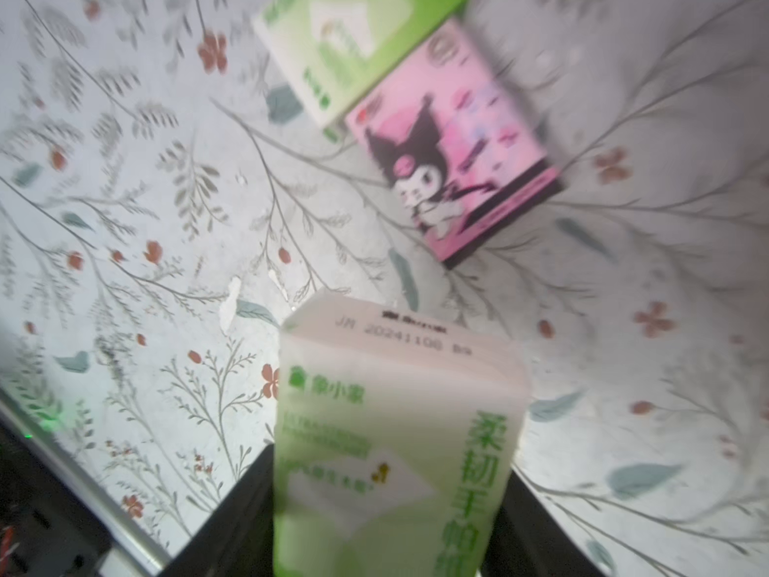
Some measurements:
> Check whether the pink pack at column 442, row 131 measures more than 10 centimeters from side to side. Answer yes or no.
no
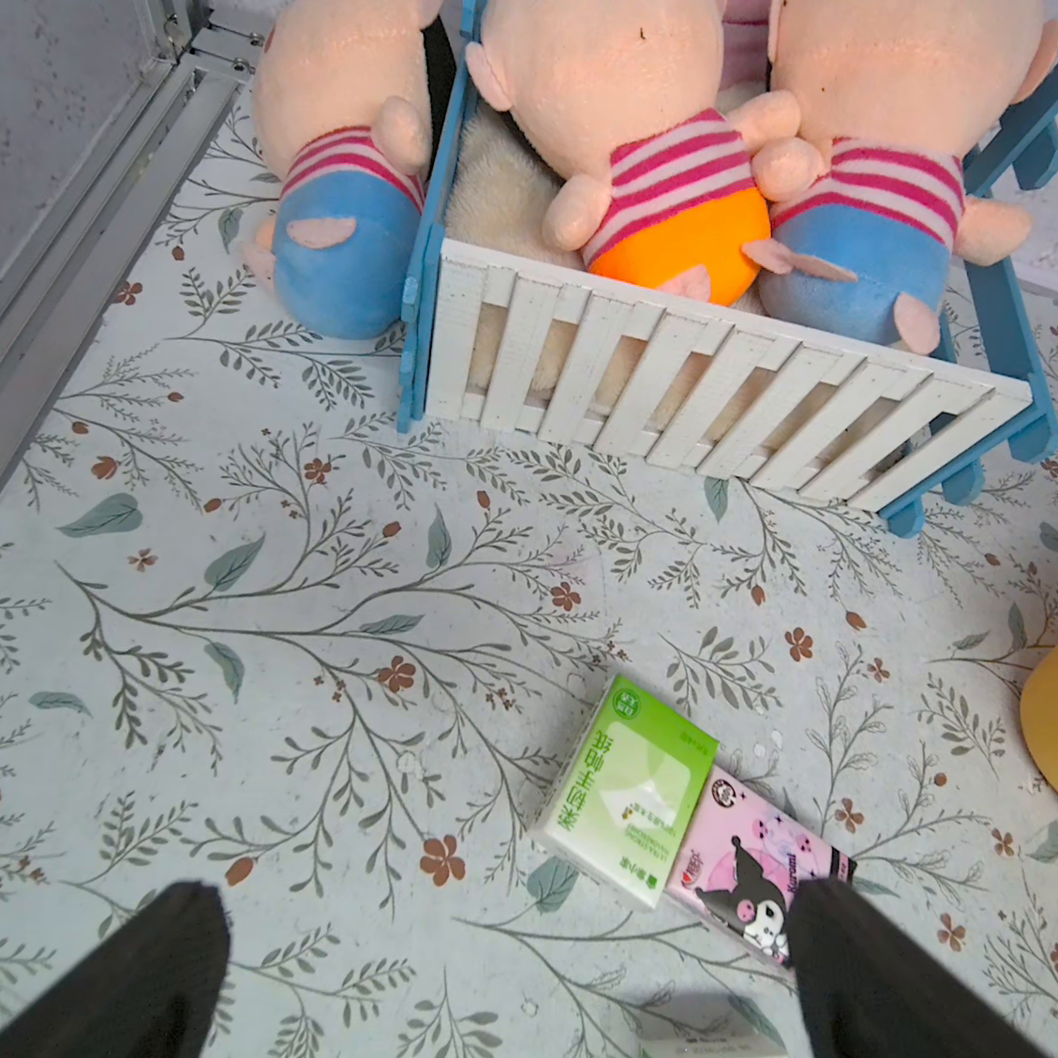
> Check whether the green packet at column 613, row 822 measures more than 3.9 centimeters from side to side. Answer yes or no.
yes
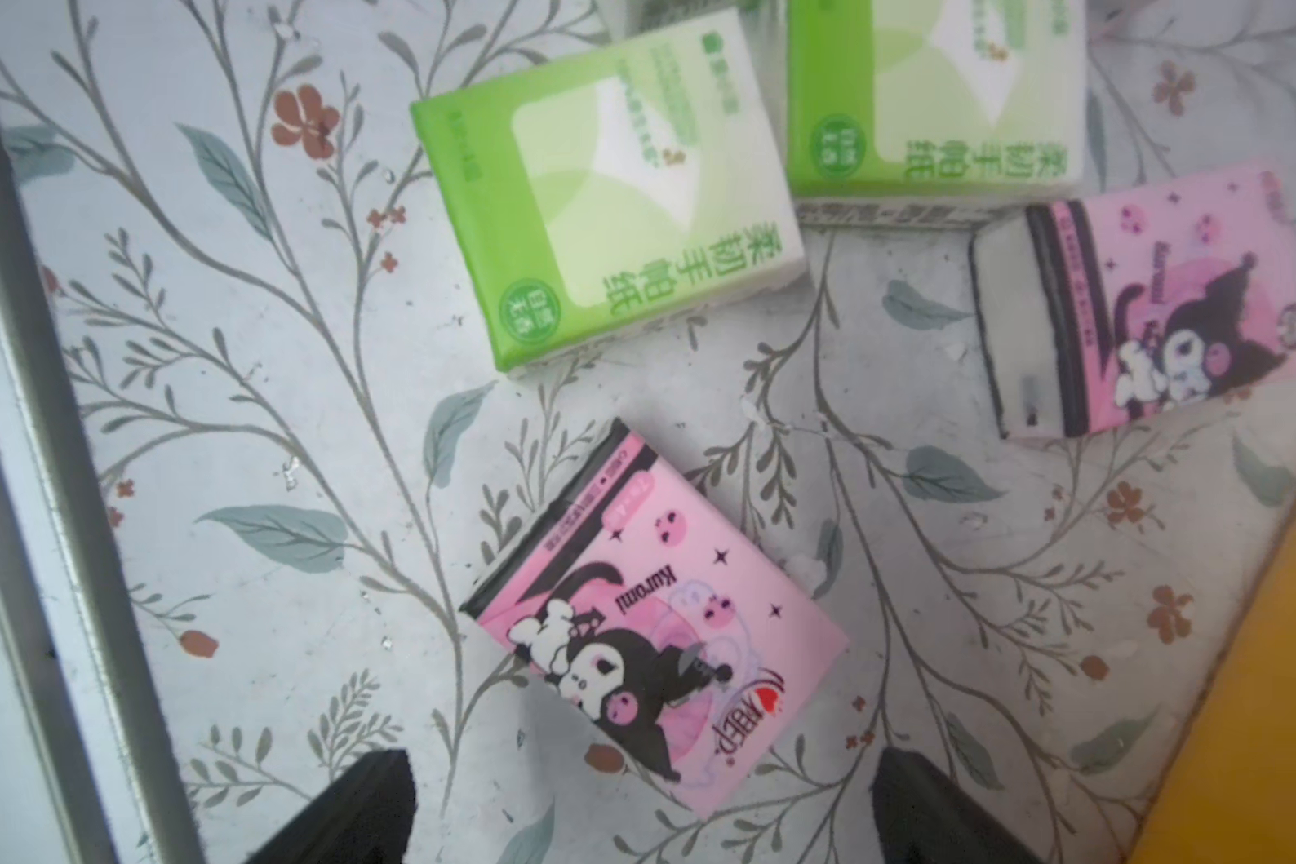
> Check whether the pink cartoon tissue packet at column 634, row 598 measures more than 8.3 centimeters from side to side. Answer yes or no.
no
